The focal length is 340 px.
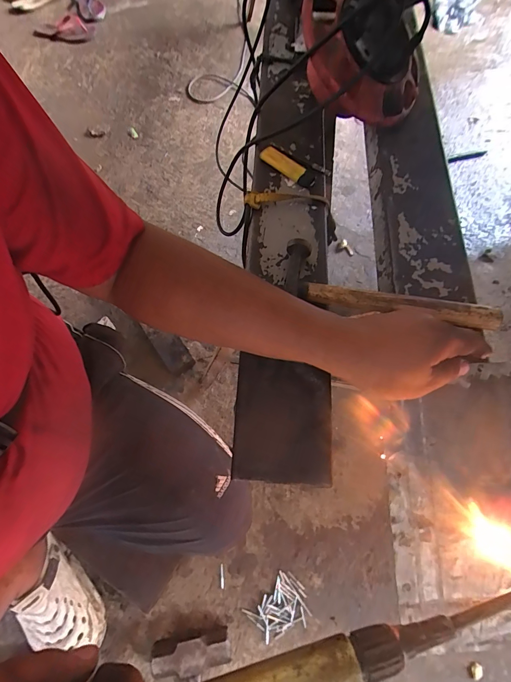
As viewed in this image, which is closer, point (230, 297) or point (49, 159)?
point (49, 159)

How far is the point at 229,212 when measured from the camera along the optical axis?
1052 millimetres

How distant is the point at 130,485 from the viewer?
0.460 metres

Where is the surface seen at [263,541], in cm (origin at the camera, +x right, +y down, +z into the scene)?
(1.6, 43.7, 74.9)

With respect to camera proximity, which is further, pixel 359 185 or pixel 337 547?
pixel 359 185

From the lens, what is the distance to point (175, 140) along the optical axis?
44.45 inches

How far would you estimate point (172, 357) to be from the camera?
2.824 ft

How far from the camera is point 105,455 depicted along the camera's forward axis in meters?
0.467

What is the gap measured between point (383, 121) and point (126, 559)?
2.960ft

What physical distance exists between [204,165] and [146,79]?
1.438ft

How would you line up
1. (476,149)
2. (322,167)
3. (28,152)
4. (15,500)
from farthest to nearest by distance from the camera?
(476,149)
(322,167)
(15,500)
(28,152)

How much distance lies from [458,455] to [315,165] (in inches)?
15.31

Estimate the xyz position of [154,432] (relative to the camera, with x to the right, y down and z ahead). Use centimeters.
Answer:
(-14.5, 13.0, 49.2)

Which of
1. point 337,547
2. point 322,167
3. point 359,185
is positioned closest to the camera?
point 322,167

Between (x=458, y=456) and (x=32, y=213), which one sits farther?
(x=458, y=456)

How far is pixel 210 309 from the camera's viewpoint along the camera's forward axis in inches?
12.75

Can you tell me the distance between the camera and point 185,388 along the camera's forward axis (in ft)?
2.846

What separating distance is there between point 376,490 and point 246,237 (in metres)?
0.658

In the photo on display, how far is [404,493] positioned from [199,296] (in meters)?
0.268

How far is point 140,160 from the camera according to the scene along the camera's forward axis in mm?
1107

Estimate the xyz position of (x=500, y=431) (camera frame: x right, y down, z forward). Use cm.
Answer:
(24.0, 8.8, 33.7)

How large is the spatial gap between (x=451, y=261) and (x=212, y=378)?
1.782 feet

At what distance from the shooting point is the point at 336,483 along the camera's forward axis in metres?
0.798
